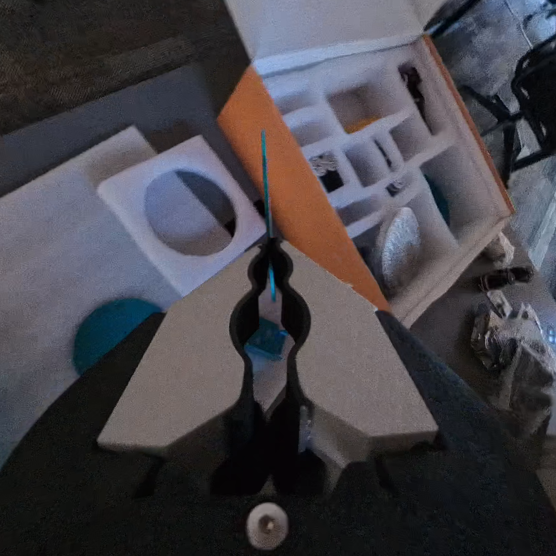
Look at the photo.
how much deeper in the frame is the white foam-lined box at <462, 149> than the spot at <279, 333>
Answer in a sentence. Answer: Relative to the camera, the white foam-lined box at <462, 149> is deeper than the spot at <279, 333> by 6.3 inches.
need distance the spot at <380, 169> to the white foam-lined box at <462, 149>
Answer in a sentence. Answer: distance from the spot at <380, 169> to the white foam-lined box at <462, 149> is roughly 7.7 inches
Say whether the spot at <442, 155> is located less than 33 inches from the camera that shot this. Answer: Yes
